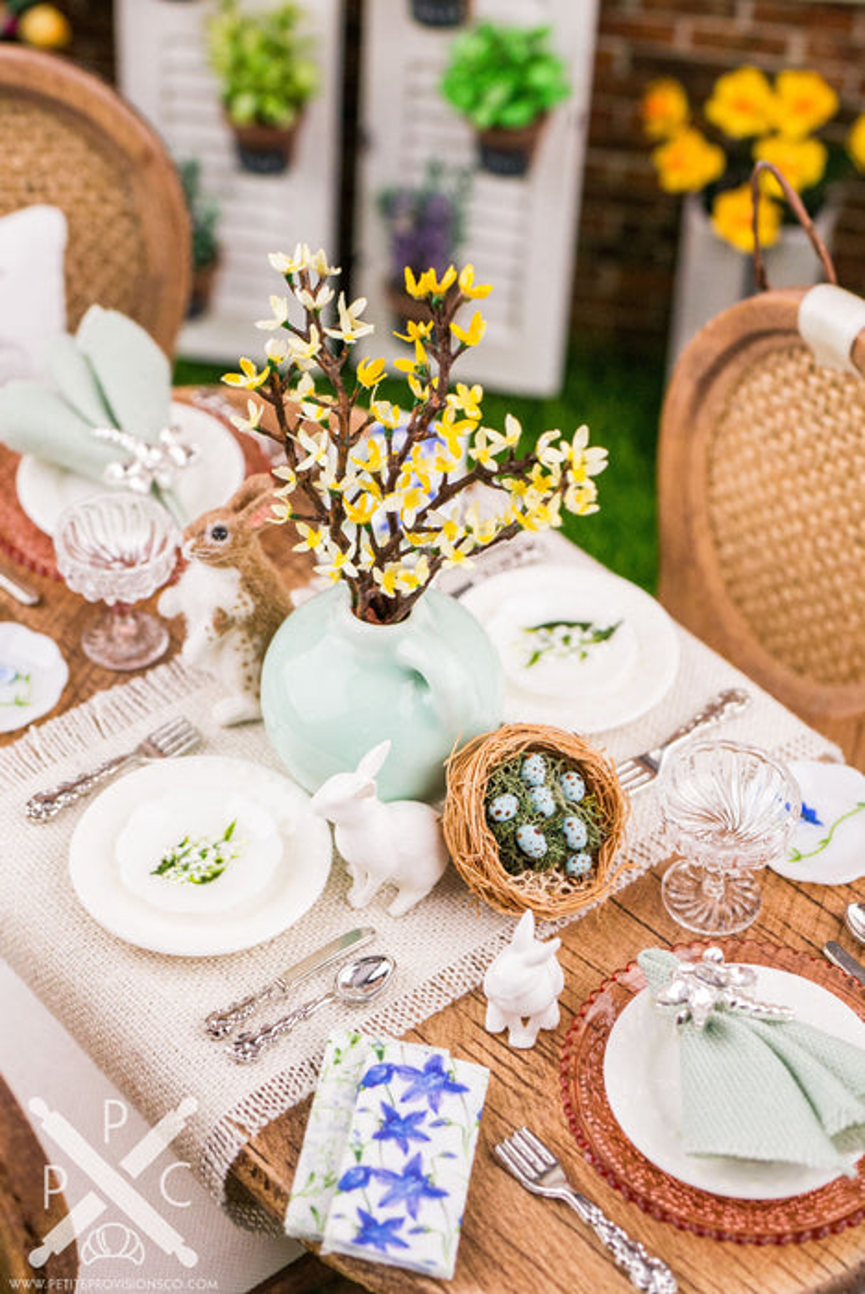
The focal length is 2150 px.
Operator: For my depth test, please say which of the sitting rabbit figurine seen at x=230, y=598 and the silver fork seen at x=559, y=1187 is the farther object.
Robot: the sitting rabbit figurine
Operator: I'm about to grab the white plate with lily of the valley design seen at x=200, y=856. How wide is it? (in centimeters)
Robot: ~2.4 centimeters
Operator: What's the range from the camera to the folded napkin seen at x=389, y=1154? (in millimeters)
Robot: ~170 millimeters
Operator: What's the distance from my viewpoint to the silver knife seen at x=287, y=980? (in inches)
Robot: ~7.3 inches
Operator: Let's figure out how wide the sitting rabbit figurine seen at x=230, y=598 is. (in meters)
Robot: ~0.012 meters
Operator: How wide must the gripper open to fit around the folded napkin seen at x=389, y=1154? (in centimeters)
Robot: ~1.3 centimeters
